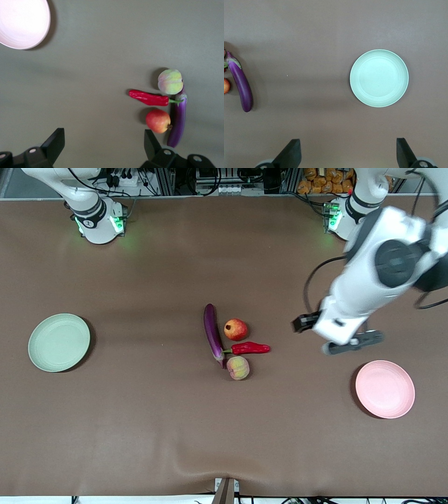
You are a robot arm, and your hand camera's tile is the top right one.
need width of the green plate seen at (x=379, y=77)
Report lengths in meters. Approx. 0.224 meters.
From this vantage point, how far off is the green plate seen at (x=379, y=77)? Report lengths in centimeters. Approx. 63.4 centimeters.
